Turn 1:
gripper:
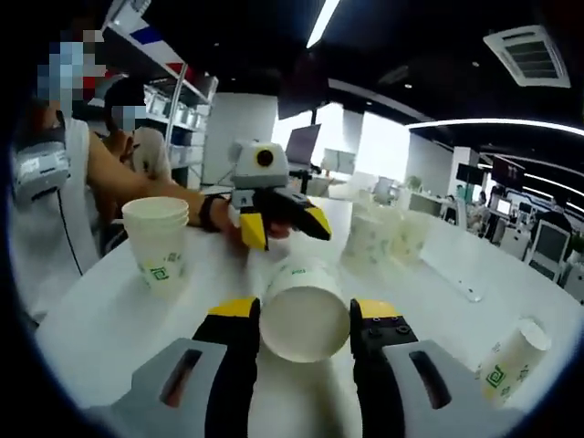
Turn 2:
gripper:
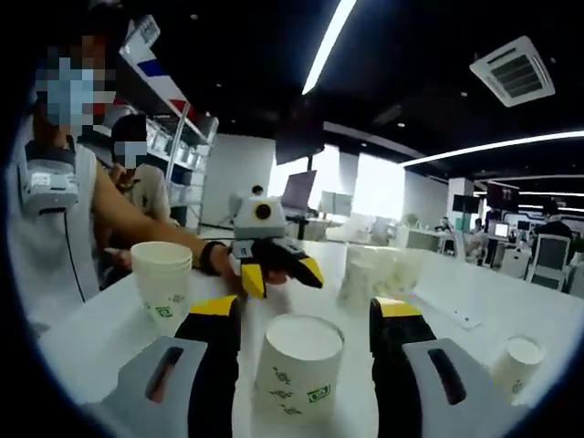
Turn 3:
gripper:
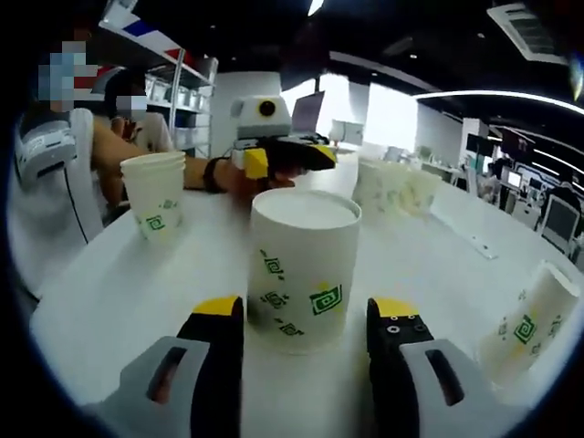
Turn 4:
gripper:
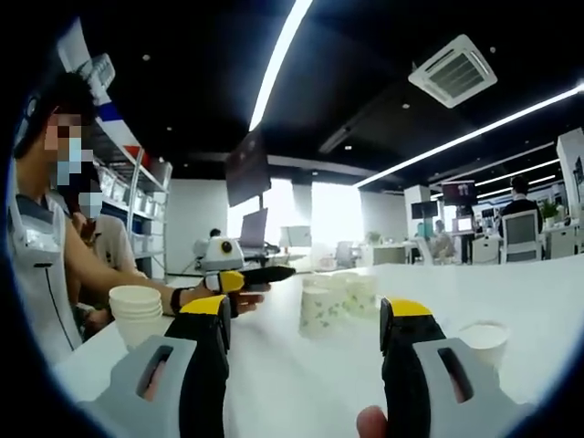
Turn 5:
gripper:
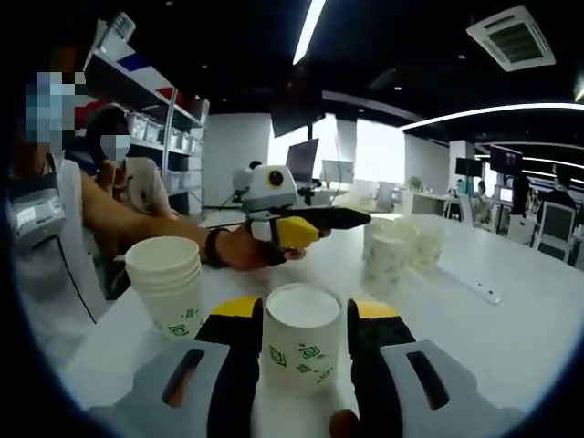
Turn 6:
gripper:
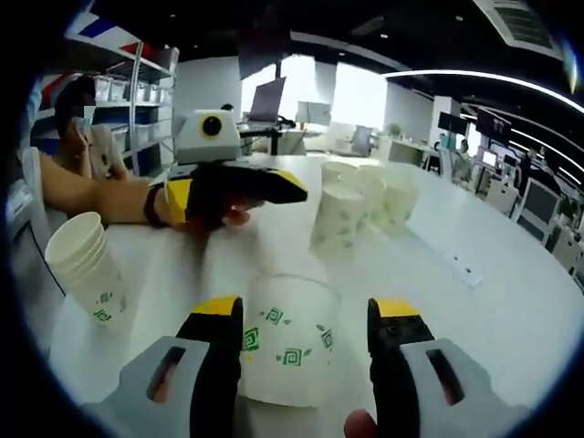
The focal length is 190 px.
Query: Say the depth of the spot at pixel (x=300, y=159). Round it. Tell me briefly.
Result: Around 0.8 m.
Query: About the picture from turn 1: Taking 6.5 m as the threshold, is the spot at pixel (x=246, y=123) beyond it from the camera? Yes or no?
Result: no
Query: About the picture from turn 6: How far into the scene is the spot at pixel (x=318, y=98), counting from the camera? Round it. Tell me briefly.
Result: Close to 4.2 m.
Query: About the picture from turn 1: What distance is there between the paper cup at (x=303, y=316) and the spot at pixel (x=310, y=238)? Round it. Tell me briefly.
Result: Roughly 0.3 m in a straight line.
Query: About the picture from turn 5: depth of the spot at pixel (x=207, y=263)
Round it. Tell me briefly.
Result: 0.3 m or so.
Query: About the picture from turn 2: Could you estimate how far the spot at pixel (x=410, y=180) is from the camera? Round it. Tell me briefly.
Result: The camera is 4.9 m from the spot at pixel (x=410, y=180).
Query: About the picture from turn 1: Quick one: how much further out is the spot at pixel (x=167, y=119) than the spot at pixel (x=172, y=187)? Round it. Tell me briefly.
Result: The spot at pixel (x=167, y=119) is farther by 1.2 m.
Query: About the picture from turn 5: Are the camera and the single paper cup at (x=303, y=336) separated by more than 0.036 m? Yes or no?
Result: yes
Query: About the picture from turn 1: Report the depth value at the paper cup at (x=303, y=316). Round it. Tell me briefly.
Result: Its depth is about 0.1 m.
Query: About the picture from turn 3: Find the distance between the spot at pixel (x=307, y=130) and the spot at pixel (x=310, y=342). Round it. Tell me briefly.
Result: Looks like 1.0 m.
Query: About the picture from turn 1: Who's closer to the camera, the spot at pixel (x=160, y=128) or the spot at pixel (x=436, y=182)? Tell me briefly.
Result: The spot at pixel (x=160, y=128), I think.
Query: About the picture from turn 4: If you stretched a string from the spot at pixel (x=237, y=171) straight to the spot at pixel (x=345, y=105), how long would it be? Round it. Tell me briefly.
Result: Around 2.3 m, point to point.
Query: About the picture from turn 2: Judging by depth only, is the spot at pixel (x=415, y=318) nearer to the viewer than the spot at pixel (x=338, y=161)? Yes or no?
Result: yes
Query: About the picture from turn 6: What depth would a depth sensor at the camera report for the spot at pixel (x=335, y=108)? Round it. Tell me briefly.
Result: It's roughly 4.4 m from the lens.
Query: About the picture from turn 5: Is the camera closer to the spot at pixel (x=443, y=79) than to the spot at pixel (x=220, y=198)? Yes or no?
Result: yes
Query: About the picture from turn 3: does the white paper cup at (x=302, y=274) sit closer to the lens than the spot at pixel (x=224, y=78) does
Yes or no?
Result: yes
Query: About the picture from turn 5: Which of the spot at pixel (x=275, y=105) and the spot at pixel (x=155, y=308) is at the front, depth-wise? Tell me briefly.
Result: Closer: the spot at pixel (x=155, y=308)
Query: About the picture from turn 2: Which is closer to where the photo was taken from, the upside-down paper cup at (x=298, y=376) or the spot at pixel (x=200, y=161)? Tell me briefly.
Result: the upside-down paper cup at (x=298, y=376)
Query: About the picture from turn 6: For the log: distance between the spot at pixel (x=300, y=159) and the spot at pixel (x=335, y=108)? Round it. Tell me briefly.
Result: Looks like 4.4 m.
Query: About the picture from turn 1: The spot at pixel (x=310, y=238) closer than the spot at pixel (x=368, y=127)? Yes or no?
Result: yes
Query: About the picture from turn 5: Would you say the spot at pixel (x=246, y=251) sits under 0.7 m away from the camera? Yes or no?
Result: yes
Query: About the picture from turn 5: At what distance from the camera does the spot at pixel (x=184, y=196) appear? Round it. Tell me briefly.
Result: 2.9 m, roughly.
